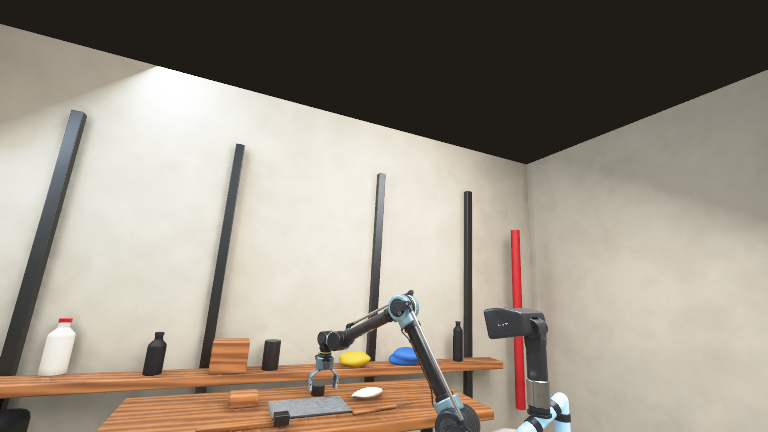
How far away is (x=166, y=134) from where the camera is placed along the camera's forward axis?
7.093ft

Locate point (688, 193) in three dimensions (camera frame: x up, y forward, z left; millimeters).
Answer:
(152, 2193, -2051)

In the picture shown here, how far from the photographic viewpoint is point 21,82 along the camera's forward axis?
190.1 cm

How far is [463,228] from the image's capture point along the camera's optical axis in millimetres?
3030

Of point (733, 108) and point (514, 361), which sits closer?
point (733, 108)

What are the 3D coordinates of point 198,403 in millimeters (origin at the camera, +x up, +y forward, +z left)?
(-878, 1524, 868)

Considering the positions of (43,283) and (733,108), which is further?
(733,108)

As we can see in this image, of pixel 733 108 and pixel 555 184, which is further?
pixel 555 184

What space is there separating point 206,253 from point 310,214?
0.74 m

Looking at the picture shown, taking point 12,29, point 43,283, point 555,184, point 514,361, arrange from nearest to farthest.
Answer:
point 43,283 < point 12,29 < point 514,361 < point 555,184

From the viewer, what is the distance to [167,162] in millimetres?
2136

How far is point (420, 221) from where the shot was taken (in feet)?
9.36

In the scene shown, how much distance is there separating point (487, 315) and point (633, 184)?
2.46m

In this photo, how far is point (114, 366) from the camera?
185.1cm

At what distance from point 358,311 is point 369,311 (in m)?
0.09

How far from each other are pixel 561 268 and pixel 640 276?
0.65 metres

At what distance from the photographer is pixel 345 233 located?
2.55 m

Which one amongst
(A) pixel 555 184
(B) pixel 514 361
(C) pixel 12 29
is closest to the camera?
(C) pixel 12 29

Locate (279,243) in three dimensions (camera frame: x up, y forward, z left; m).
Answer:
(-0.197, 2.335, 0.750)

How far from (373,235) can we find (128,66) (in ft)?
6.64

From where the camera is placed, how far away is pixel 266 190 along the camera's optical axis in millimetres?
2363

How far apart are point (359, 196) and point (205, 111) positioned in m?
1.26

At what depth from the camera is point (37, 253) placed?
176.4 cm
